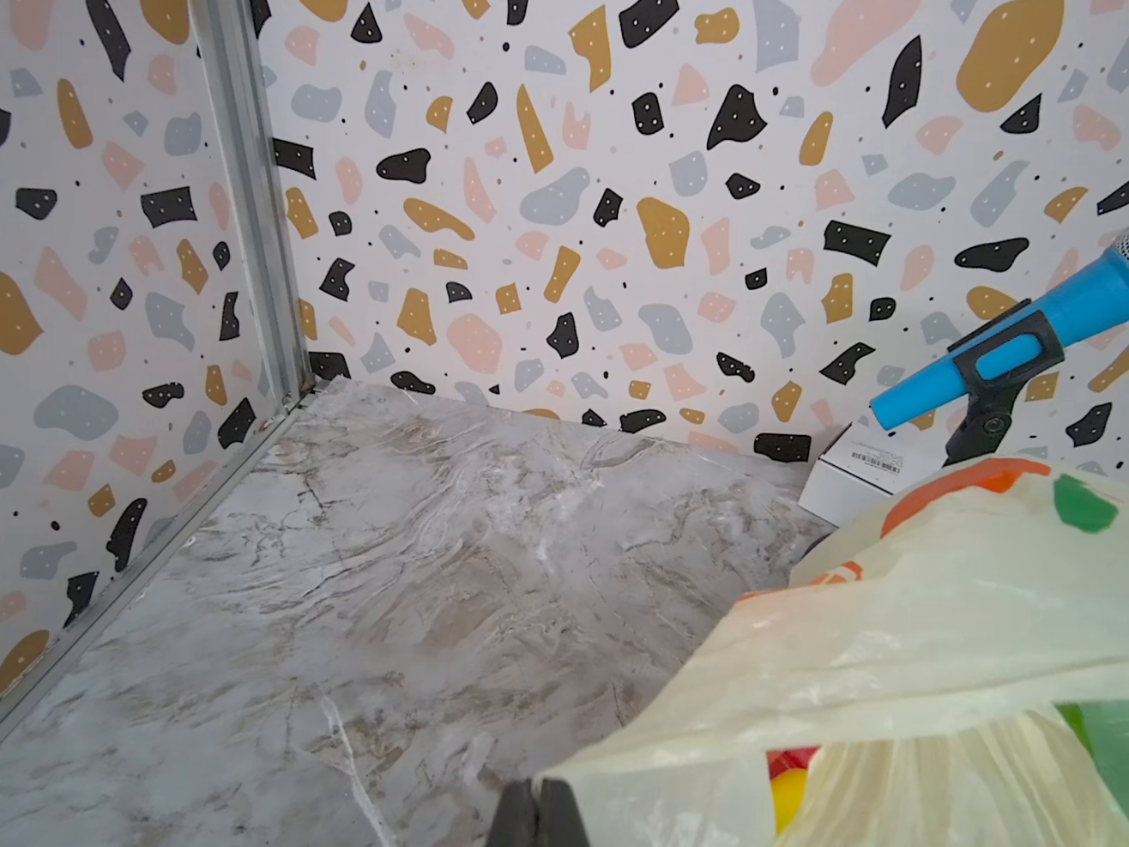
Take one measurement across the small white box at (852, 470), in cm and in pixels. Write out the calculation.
True size ≈ 12.4 cm
Edges: (799, 502), (912, 436)
Size in pixels = sqrt((912 - 799)^2 + (502 - 436)^2) = 131 px
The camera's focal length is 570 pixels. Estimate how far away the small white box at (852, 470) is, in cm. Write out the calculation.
Distance = focal length * true size / size in pixels = 570 * 12.4 / 131 = 54.0 cm
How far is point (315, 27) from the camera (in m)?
0.455
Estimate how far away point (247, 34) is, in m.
0.458
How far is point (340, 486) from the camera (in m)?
0.492
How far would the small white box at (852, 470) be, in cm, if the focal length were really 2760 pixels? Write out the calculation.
Distance = focal length * true size / size in pixels = 2760 * 12.4 / 131 = 261.3 cm
